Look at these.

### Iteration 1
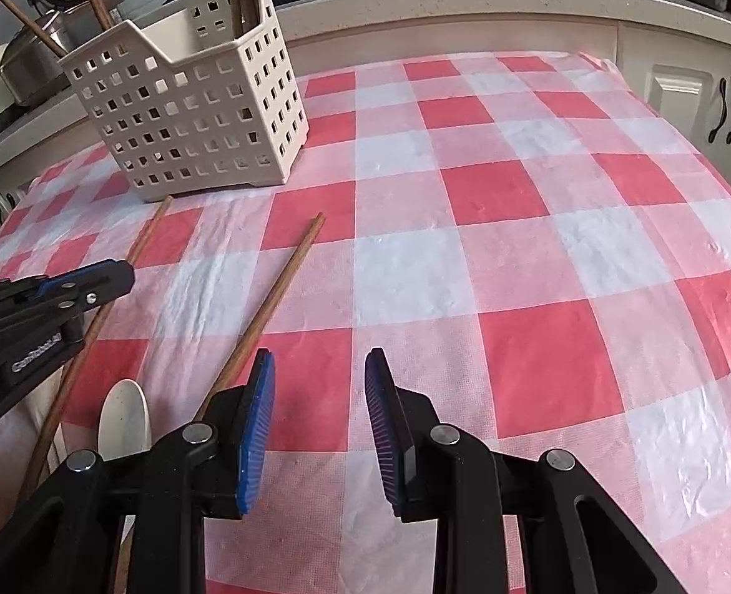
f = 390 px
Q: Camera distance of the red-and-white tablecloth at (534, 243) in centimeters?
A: 18.6 cm.
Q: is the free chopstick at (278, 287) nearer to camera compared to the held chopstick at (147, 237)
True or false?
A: True.
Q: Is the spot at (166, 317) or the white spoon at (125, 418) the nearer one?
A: The white spoon at (125, 418).
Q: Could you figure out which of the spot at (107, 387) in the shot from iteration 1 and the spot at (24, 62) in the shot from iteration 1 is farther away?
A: The spot at (24, 62) in the shot from iteration 1.
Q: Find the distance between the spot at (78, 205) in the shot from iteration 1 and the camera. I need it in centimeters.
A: 32.1 cm.

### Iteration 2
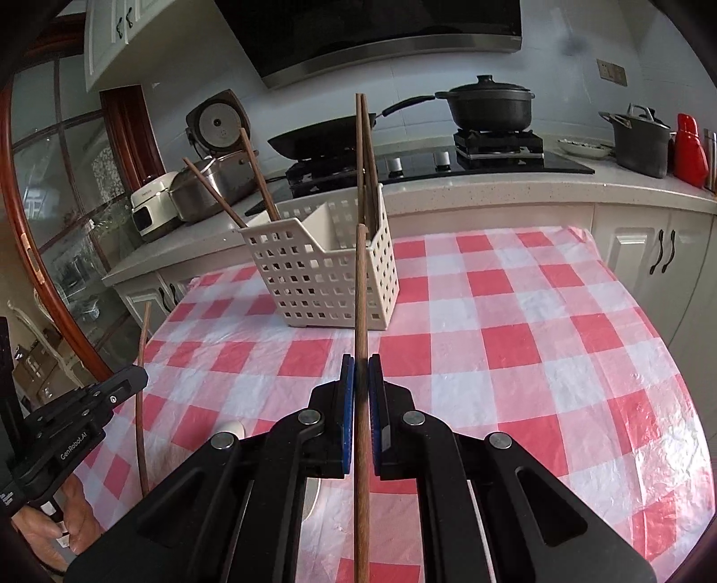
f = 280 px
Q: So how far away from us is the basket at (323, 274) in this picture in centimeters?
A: 28.7 cm.
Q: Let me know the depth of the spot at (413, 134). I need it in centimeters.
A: 86.8 cm.
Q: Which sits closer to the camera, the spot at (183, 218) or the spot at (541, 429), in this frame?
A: The spot at (541, 429).
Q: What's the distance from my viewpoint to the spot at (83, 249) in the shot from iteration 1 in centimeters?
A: 26.1 cm.
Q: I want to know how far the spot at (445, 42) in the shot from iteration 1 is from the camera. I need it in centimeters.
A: 37.5 cm.
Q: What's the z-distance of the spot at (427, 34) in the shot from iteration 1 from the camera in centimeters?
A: 36.6 cm.
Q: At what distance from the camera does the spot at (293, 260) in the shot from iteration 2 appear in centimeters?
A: 28.6 cm.
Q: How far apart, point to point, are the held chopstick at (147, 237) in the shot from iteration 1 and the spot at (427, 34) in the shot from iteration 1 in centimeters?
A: 37.0 cm.
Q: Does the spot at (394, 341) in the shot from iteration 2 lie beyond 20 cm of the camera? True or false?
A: True.
